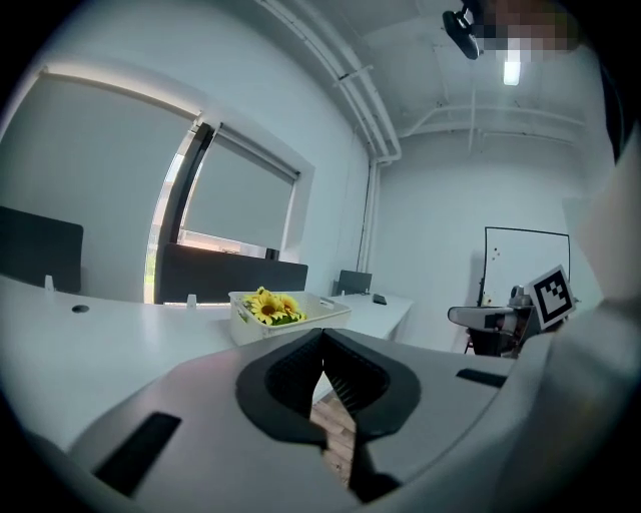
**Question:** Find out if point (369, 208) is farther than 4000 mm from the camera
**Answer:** Nope.

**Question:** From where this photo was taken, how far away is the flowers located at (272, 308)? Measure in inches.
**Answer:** Approximately 14.9 in.

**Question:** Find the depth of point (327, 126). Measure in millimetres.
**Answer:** Approximately 1158 mm.

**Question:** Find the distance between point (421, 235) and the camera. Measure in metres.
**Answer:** Approximately 1.750 m.

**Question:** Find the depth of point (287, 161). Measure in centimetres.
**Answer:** Approximately 103.6 cm.

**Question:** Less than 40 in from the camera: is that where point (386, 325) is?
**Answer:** Yep.

